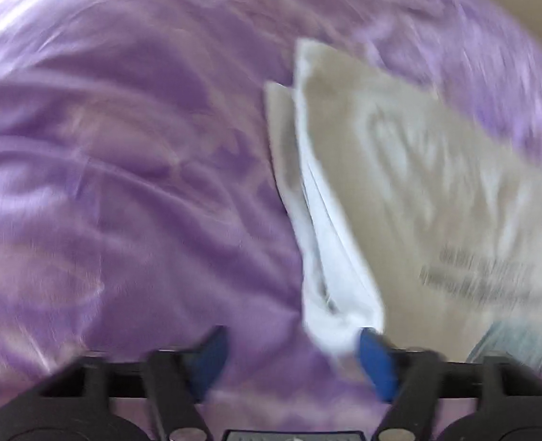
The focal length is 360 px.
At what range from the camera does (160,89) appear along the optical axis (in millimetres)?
226

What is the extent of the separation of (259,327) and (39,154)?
0.516ft

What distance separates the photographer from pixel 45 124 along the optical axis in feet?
0.57

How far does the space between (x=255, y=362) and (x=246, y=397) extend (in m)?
0.02

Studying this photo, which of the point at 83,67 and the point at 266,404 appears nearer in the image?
the point at 266,404

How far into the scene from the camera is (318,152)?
27.4cm

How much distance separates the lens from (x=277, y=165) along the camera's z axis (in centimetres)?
26.2

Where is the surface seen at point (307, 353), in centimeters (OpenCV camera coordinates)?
(2.1, 7.7, 19.5)

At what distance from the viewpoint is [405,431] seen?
0.187ft

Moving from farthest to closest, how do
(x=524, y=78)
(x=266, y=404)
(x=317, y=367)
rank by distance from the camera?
(x=524, y=78)
(x=317, y=367)
(x=266, y=404)

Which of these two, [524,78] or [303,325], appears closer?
[303,325]

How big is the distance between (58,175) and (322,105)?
22.1 centimetres

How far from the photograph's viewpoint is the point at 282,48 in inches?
12.57

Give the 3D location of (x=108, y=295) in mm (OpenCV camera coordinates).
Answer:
(-74, 32, 146)

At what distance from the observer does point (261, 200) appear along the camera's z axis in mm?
247

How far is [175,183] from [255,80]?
5.28 inches

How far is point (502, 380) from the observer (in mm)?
71

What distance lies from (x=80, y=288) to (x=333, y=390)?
0.15 m

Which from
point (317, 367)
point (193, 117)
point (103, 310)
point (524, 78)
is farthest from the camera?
point (524, 78)

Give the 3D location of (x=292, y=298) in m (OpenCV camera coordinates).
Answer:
(0.013, 0.047, 0.210)

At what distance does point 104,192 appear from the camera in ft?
0.57

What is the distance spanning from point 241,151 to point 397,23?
0.38m

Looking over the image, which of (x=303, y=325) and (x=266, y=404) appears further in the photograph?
(x=303, y=325)
